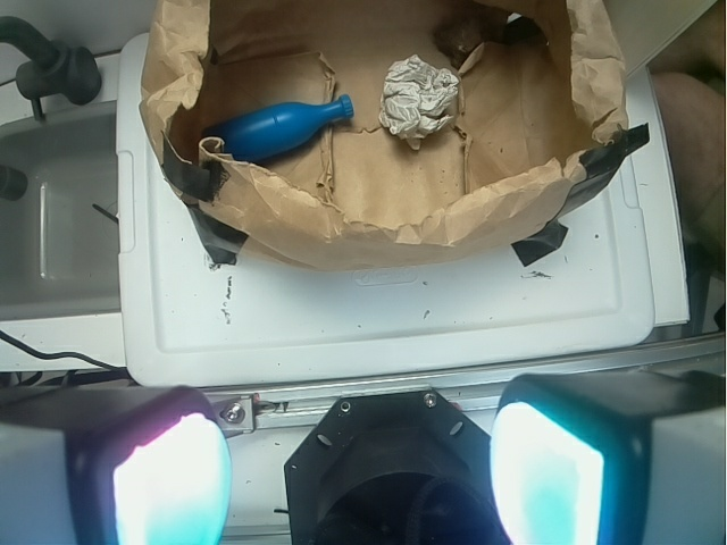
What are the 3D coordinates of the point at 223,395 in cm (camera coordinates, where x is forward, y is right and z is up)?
(29.2, -9.6, -9.3)

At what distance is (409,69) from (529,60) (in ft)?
0.315

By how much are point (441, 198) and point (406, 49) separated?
12.6 cm

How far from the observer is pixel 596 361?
28.8cm

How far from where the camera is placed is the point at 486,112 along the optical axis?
29.1cm

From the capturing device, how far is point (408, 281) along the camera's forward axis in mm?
294

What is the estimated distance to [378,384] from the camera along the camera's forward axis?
291 mm

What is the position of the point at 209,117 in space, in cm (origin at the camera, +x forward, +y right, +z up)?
(28.3, -10.5, 12.4)

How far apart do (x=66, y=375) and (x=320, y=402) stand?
228 millimetres

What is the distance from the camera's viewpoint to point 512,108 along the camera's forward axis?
0.286 meters

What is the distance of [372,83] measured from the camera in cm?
29.7

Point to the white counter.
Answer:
(375, 319)

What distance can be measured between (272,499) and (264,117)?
0.295 metres

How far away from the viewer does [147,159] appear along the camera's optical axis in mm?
306

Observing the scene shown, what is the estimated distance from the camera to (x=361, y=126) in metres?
0.295
